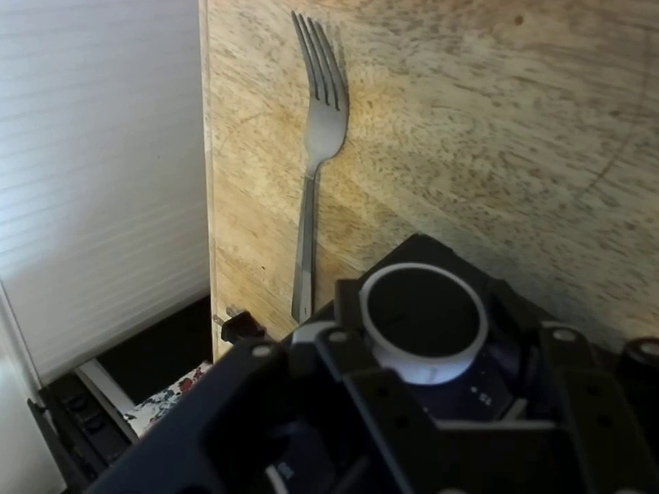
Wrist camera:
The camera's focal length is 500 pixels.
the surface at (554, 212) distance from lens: 0.197 meters
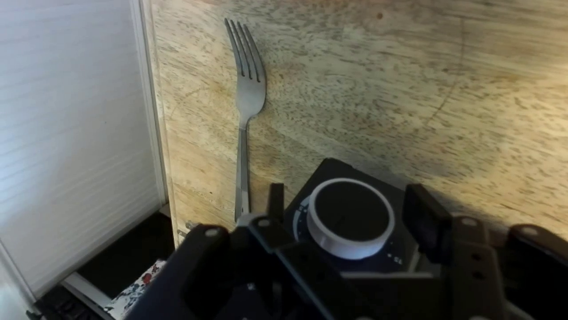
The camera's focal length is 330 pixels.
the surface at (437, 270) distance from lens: 0.161 meters
